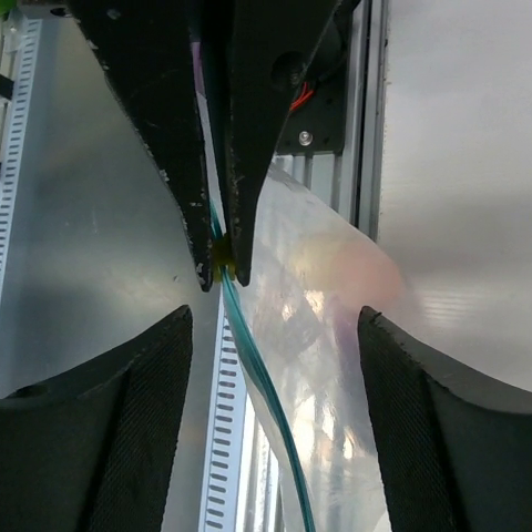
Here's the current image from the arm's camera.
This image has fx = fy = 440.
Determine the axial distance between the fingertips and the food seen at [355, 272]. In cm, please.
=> Around 17.4cm
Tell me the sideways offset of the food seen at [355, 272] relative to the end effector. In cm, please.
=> Right: 7.6cm
